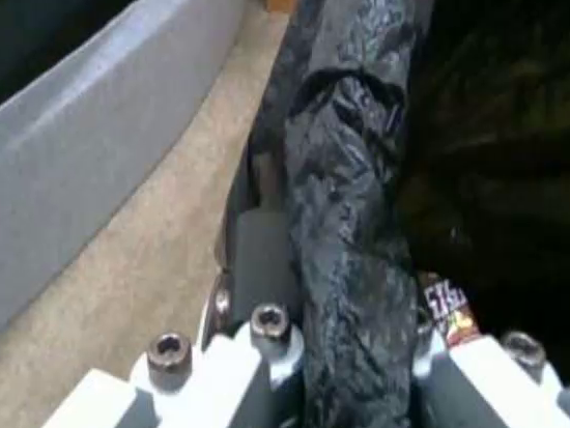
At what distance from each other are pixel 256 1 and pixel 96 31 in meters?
0.49

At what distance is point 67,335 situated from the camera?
1.919ft

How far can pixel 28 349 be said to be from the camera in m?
0.57

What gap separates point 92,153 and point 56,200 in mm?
60

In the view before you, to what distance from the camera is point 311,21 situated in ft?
0.43

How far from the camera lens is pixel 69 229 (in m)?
0.61

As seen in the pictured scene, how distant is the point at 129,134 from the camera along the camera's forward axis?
648 mm

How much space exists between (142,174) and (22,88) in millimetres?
213

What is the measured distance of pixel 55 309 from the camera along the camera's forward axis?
60.1 centimetres

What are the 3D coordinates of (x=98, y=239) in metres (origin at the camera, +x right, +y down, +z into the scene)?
(-0.248, 0.025, 0.662)

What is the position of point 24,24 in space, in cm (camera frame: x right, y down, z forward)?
(-26.4, -14.4, 49.3)

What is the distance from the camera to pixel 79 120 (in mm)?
561

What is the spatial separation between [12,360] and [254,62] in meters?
0.56

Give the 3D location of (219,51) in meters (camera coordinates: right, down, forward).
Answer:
(-0.112, -0.208, 0.846)

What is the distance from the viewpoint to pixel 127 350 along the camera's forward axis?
584 millimetres

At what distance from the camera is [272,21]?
1.00 m

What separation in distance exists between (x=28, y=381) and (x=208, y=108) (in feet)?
1.40

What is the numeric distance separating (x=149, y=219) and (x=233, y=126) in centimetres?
19.9
